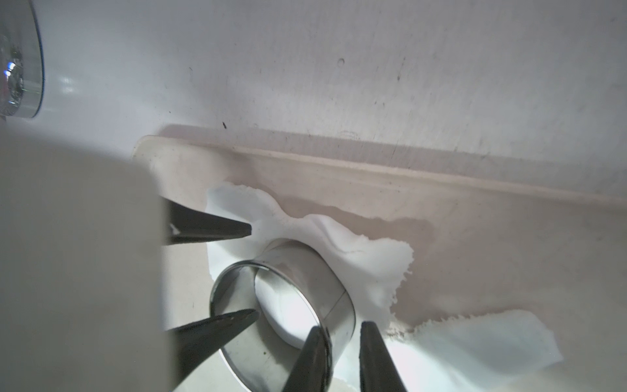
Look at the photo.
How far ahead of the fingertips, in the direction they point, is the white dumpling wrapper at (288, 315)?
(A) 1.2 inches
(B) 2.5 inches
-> A
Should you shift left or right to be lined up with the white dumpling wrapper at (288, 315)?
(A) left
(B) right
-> A
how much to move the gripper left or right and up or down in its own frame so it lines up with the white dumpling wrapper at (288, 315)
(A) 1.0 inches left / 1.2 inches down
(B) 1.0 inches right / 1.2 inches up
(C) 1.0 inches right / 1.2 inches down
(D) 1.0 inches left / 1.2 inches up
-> A
